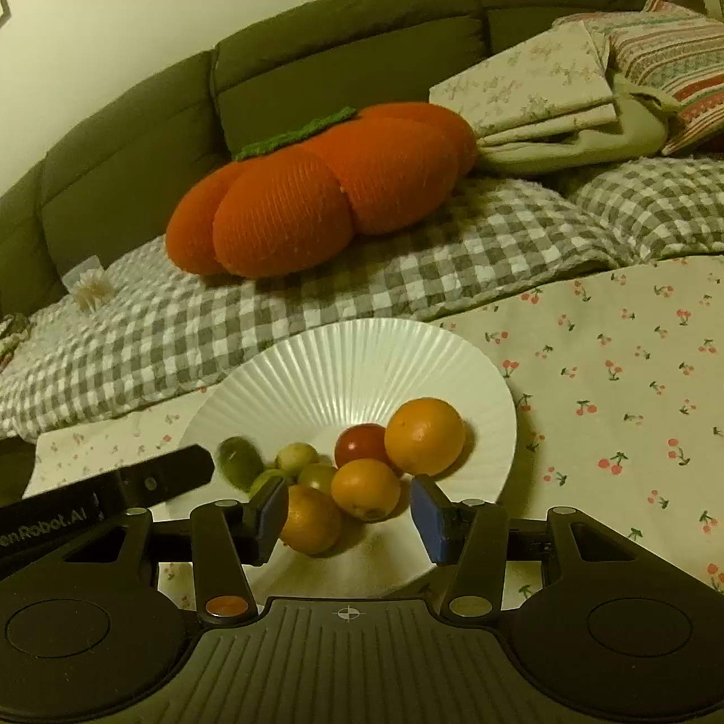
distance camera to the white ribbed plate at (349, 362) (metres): 0.299
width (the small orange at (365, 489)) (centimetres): 3.5
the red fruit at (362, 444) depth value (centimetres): 22.5
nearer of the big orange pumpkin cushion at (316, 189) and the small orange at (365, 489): small orange
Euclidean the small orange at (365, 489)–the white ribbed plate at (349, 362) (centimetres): 12.0
